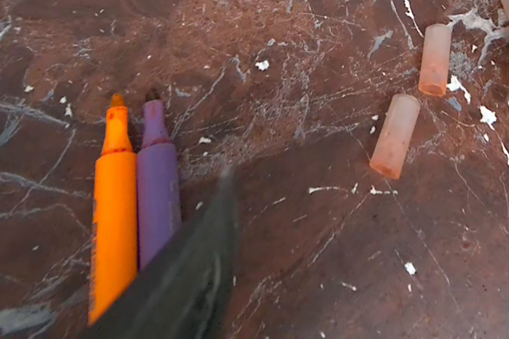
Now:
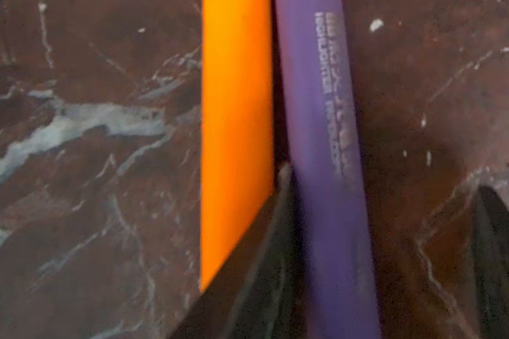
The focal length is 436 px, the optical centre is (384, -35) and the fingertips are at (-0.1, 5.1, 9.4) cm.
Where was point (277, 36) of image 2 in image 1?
[139, 226]
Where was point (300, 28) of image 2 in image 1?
[157, 216]
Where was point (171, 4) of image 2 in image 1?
[59, 224]
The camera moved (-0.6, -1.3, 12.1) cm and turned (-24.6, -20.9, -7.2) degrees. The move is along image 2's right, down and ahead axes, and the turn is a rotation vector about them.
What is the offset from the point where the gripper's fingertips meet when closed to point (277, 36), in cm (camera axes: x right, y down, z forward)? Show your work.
Same point in image 1: (139, 226)
Lens distortion: small, but non-square pixels can throw off triangulation
Depth: about 10.3 cm
Right of the camera = (x - centre x) * depth / focal length = (277 - 384) * 10.3 / 436 = -2.5 cm
Down from the camera = (y - centre y) * depth / focal length = (36 - (-35)) * 10.3 / 436 = 1.7 cm
From the fingertips = (right, down, depth) - fingertips = (-2.5, 1.7, 10.3) - (-0.1, 5.1, 9.4) = (-2.4, -3.4, 0.9) cm
Between the fingers? no
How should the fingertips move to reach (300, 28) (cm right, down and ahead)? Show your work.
Same point in image 1: (157, 216)
Lens distortion: small, but non-square pixels can throw off triangulation
Depth: about 9.5 cm
Right of the camera = (x - centre x) * depth / focal length = (300 - 384) * 9.5 / 436 = -1.8 cm
Down from the camera = (y - centre y) * depth / focal length = (28 - (-35)) * 9.5 / 436 = 1.4 cm
From the fingertips = (right, down, depth) - fingertips = (-1.8, 1.4, 9.5) - (-0.1, 5.1, 9.4) = (-1.7, -3.7, 0.1) cm
Between the fingers? no
